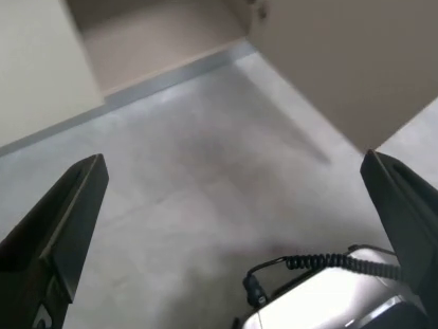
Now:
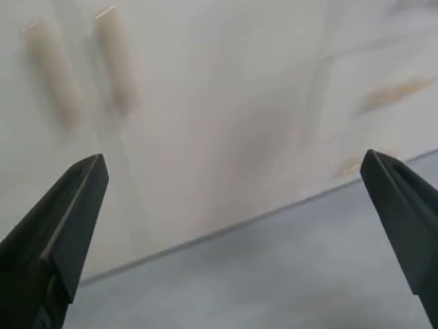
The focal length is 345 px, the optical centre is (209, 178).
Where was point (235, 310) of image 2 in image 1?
[202, 155]
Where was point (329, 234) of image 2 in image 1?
hidden
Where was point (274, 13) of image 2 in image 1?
out of view
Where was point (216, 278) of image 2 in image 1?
[180, 126]
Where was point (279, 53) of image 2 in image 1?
out of view
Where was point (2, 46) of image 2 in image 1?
out of view
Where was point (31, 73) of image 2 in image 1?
out of view
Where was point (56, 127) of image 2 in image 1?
out of view
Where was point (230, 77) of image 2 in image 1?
out of view
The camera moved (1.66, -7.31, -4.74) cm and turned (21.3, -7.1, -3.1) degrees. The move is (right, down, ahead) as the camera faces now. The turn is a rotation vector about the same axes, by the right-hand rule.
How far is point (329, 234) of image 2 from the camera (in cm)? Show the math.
Same point in image 1: hidden, so can't triangulate
Depth by eye: about 100.1 cm
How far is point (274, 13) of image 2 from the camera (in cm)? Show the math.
Same point in image 1: out of view, so can't triangulate
Depth by eye: about 51.1 cm
